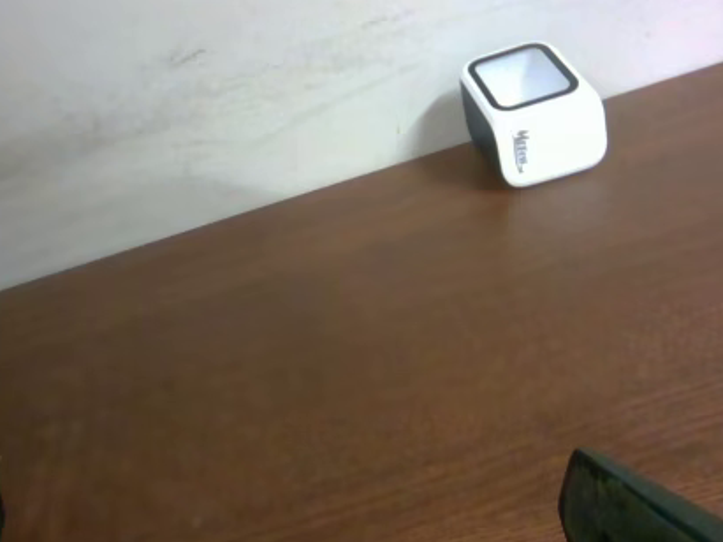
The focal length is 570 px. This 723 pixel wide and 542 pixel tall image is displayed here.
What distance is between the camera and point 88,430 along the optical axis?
0.369 meters

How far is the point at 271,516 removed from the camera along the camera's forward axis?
28.6cm

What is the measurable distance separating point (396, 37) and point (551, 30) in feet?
0.510

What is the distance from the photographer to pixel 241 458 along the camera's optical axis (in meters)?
0.322

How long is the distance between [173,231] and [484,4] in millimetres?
393

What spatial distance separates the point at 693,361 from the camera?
0.320m

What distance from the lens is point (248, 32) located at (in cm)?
54.0

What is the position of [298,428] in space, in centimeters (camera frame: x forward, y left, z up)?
(33.4, 3.8, -9.3)

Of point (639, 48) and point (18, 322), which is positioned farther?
point (639, 48)

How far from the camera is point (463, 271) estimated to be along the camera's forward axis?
433 millimetres

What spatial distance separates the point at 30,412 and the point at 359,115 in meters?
0.416

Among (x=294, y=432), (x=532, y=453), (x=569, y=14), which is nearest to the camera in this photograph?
(x=532, y=453)

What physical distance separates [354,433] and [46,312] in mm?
374

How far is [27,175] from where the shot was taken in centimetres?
56.1

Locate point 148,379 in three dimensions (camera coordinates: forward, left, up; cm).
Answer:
(40.4, 15.7, -8.0)

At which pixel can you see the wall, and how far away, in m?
(73, 108), 0.540 m

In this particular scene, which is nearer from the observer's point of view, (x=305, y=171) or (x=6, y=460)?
(x=6, y=460)

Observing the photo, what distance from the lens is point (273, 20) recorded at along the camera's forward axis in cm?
54.0
